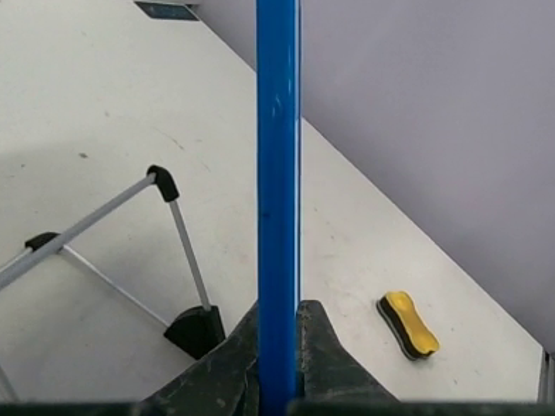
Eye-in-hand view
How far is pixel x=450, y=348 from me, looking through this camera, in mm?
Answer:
About 581 mm.
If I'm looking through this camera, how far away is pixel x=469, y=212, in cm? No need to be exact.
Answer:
About 78 cm.
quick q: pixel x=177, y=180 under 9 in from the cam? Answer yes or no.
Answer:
No.
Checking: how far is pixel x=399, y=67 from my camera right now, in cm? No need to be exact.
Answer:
About 77 cm.
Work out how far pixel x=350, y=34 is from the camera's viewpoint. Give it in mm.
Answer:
About 792 mm.
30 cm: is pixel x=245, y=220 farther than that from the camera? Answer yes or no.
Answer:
Yes.
